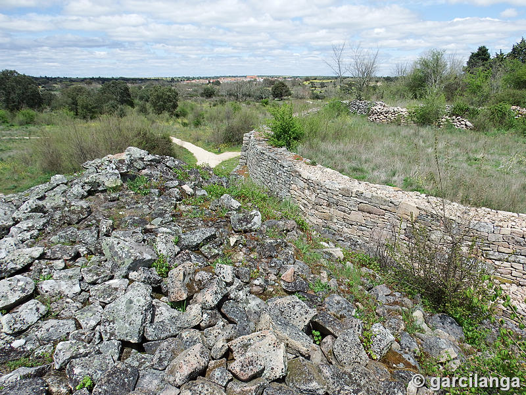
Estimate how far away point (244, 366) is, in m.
2.625
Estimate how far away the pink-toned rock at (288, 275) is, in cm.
410.5
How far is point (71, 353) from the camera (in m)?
2.686
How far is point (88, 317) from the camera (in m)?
3.053
